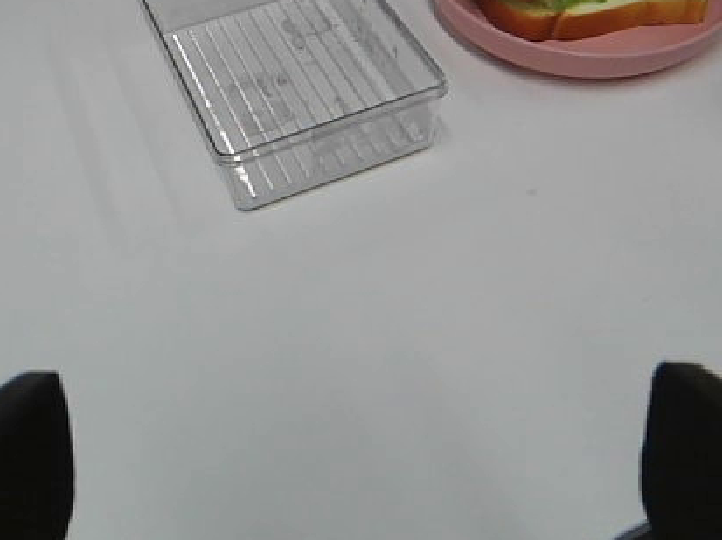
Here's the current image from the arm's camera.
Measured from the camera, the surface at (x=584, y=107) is 0.517 m away.
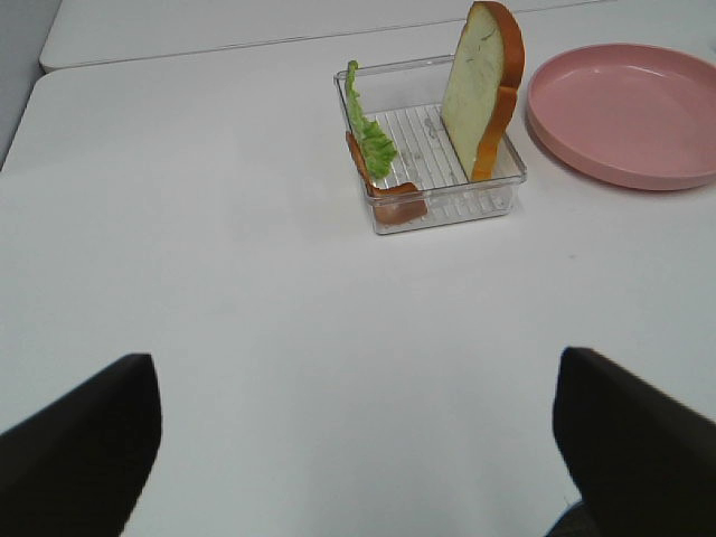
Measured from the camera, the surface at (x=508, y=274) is 0.447 m away.
